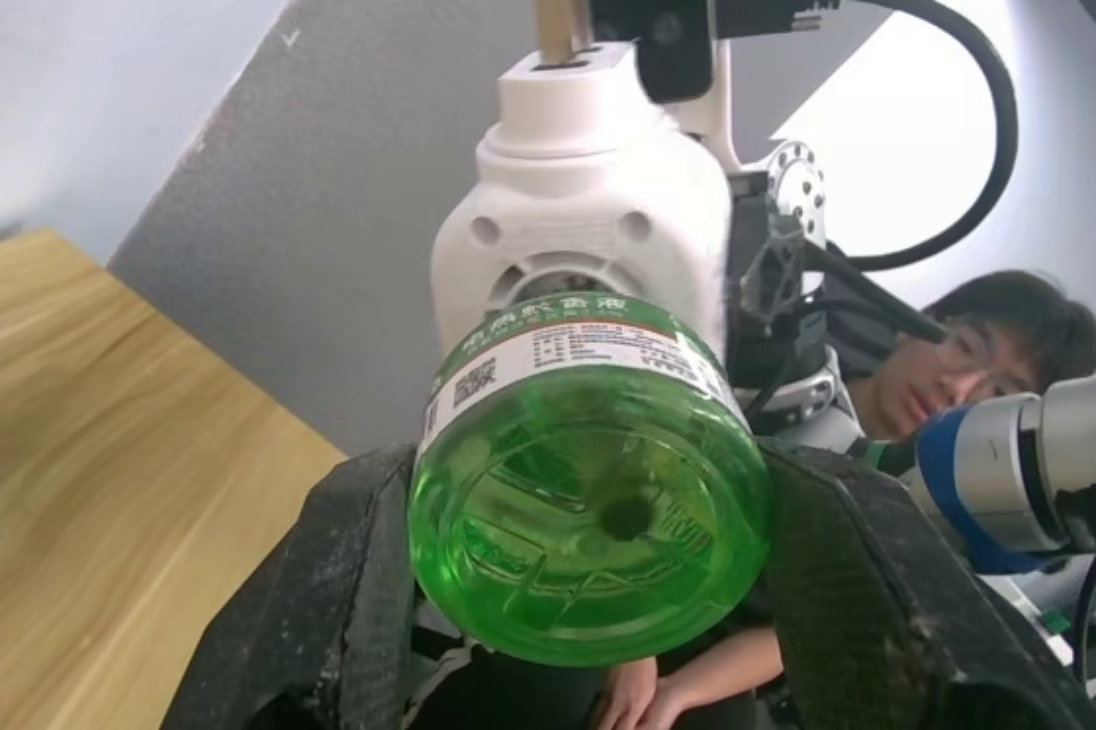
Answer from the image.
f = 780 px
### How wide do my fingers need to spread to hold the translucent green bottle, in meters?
0.042

